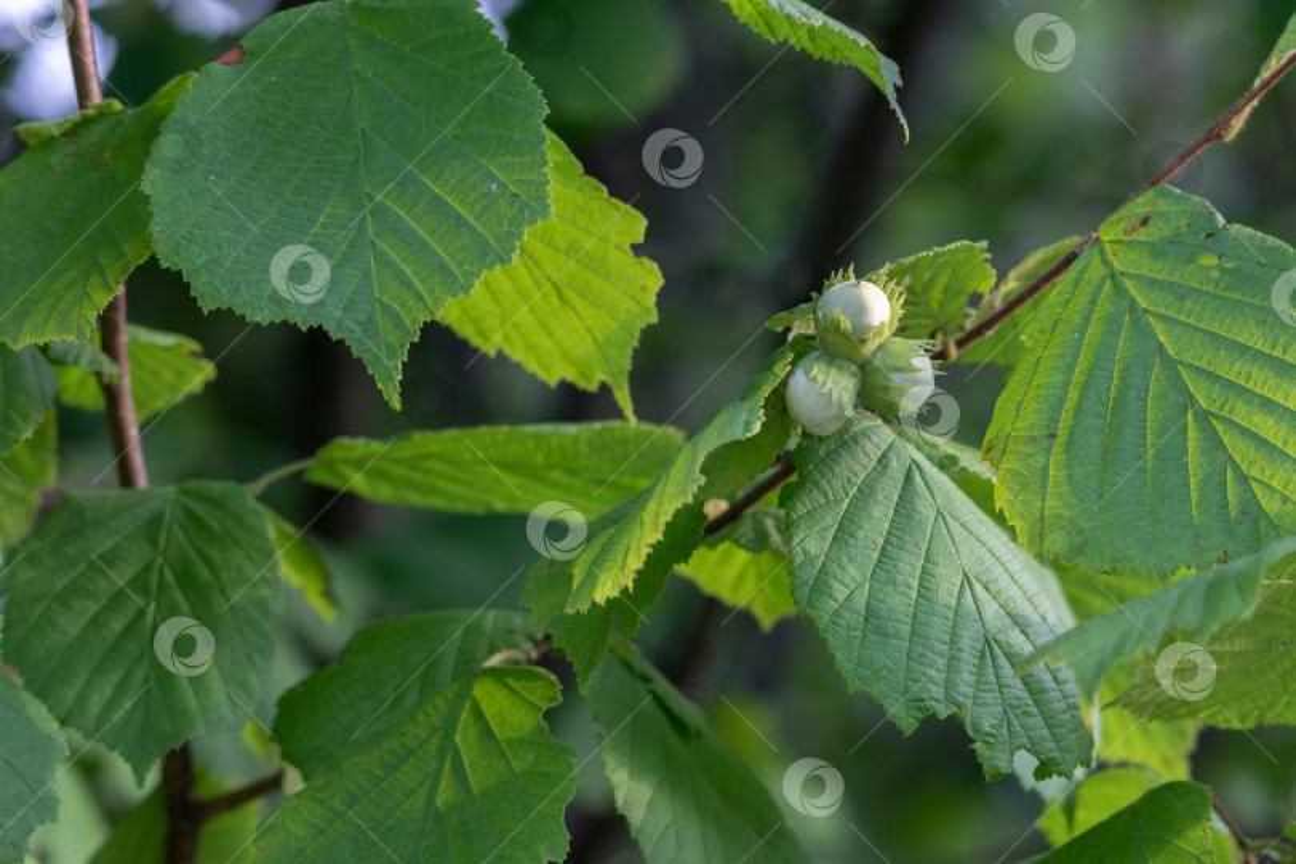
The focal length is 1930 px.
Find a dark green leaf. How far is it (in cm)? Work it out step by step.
Location: (928, 599)
Edge pixels: (804, 442), (1066, 775)
Span in pixels = √((1066 - 804)² + (775 - 442)²) = 424 px
True span ≈ 8.8 cm
Depth = focal length · true span / span in pixels = 1930 · 8.8 / 424 = 40.1 cm
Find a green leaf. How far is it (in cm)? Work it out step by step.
Location: (501, 464)
Edge pixels: (306, 474), (677, 452)
Span in pixels = √((677 - 306)² + (474 - 452)²) = 372 px
True span ≈ 9.9 cm
Depth = focal length · true span / span in pixels = 1930 · 9.9 / 372 = 51.4 cm
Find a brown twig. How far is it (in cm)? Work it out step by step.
Location: (239, 797)
Edge pixels: (199, 815), (282, 778)
Span in pixels = √((282 - 199)² + (815 - 778)²) = 91 px
True span ≈ 2.4 cm
Depth = focal length · true span / span in pixels = 1930 · 2.4 / 91 = 50.9 cm
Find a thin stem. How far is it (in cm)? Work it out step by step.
Location: (122, 397)
Edge pixels: (122, 285), (132, 488)
Span in pixels = √((132 - 122)² + (488 - 285)²) = 203 px
True span ≈ 5.2 cm
Depth = focal length · true span / span in pixels = 1930 · 5.2 / 203 = 49.4 cm
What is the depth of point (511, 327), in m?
0.491
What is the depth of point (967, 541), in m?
0.411
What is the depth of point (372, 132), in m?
0.411
